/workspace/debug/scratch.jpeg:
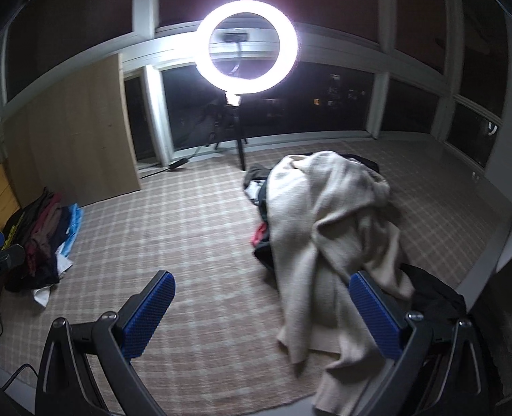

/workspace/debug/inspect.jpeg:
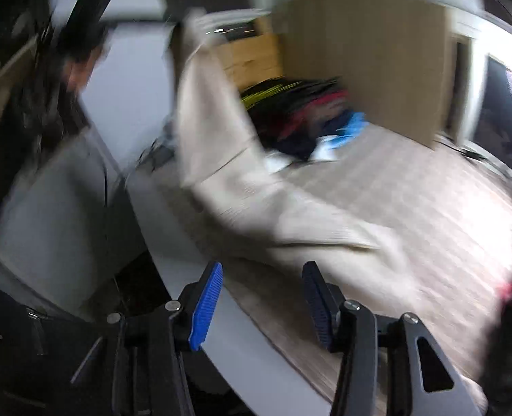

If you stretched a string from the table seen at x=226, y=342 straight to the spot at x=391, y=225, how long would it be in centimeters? 27.9 cm
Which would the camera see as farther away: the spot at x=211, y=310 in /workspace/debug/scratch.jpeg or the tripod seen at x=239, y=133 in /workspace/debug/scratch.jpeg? the tripod seen at x=239, y=133 in /workspace/debug/scratch.jpeg
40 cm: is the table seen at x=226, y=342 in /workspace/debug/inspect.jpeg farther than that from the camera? nope
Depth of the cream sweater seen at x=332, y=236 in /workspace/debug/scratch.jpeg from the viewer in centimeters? 28.4 cm
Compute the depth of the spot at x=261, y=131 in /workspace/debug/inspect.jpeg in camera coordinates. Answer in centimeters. 42.6 cm
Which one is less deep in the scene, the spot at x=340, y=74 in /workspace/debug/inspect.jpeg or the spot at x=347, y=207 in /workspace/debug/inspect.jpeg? the spot at x=347, y=207 in /workspace/debug/inspect.jpeg
